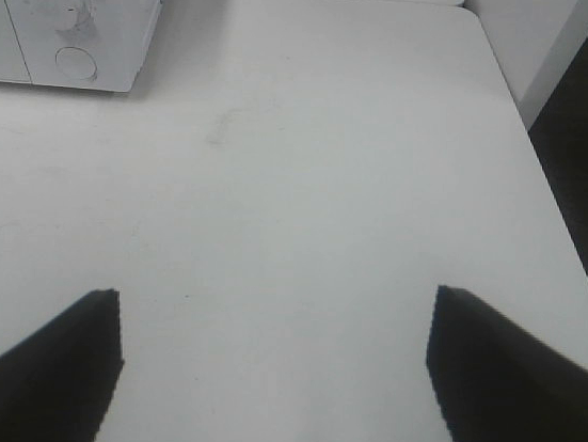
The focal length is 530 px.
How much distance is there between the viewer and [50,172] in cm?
45.2

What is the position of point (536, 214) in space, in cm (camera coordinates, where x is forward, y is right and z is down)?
(48.4, 21.4, -0.7)

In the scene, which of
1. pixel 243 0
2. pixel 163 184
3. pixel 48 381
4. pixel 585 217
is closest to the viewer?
pixel 48 381

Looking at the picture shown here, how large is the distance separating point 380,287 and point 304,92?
0.236 metres

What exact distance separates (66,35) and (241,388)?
326 mm

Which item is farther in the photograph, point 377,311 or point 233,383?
point 377,311

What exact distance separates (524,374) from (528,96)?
0.555 meters

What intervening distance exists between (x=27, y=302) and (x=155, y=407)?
12.2 centimetres

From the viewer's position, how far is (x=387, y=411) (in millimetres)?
363

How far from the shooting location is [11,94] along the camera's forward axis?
19.81 inches

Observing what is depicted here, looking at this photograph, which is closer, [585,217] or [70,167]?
[70,167]

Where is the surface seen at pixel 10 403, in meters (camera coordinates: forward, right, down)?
(0.074, -0.039, 0.025)

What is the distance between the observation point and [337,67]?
0.583 metres

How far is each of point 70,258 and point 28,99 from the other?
7.63 inches

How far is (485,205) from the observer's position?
483mm

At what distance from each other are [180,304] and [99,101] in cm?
23.7

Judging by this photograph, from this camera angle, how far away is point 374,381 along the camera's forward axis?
0.373m

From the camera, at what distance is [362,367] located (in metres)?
0.378

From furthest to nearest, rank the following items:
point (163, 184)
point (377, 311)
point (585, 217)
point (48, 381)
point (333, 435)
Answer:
point (585, 217), point (163, 184), point (377, 311), point (333, 435), point (48, 381)

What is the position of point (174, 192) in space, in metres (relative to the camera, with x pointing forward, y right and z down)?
(0.453, -0.102, -0.024)

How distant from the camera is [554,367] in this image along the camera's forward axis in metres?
0.087

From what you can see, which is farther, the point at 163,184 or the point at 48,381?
the point at 163,184

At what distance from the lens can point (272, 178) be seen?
0.474 metres
